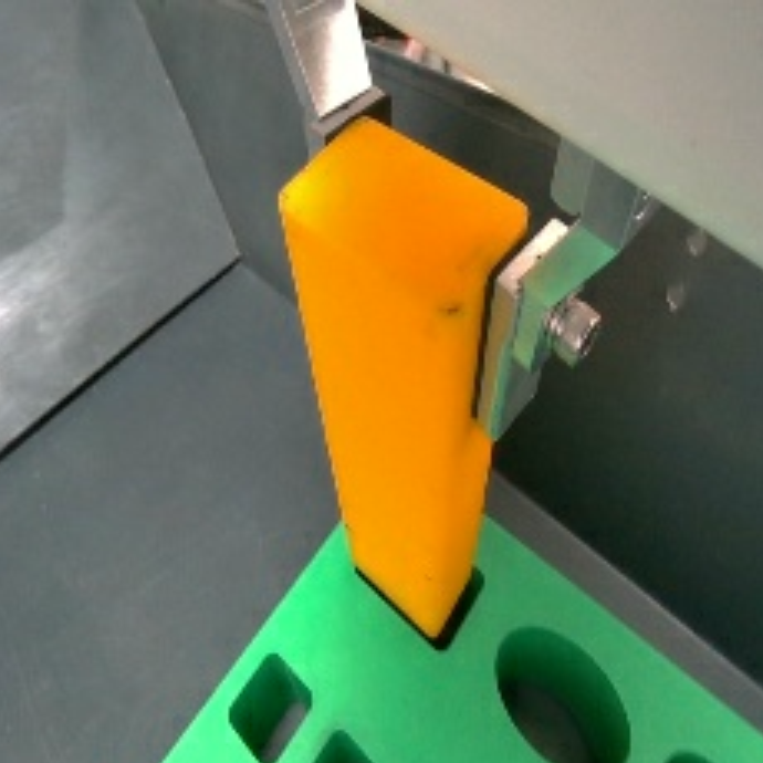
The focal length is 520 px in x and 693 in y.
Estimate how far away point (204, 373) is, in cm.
37.7
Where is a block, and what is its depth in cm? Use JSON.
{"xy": [393, 247], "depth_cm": 11.5}
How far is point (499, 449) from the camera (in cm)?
31.6
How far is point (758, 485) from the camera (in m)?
0.23
